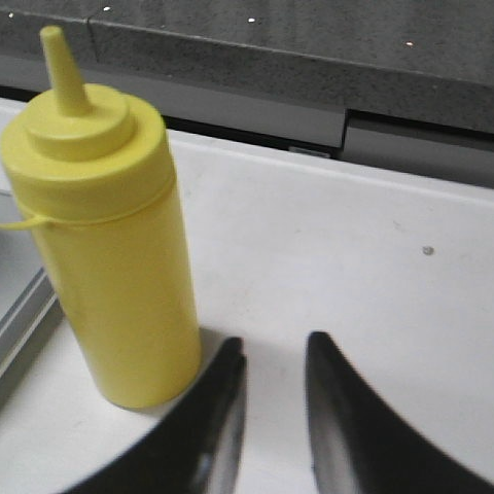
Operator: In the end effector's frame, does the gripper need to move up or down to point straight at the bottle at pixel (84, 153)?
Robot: Up.
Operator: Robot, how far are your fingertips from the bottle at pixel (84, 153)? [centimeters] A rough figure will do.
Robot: Approximately 11 centimeters.
